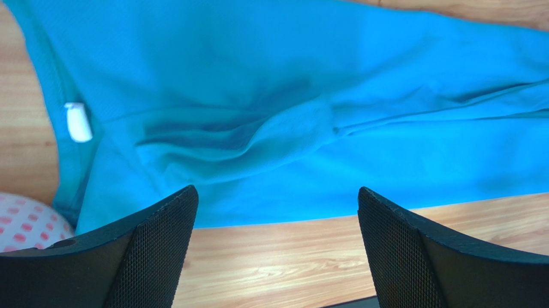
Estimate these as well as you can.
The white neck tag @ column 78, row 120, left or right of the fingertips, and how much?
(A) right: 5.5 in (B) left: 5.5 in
(B) left: 5.5 in
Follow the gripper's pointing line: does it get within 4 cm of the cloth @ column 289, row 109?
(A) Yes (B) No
(A) Yes
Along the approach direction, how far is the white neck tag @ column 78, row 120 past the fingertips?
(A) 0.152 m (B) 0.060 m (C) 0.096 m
(B) 0.060 m
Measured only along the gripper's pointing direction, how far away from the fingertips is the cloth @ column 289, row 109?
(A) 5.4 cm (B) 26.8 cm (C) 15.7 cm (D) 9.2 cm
(D) 9.2 cm
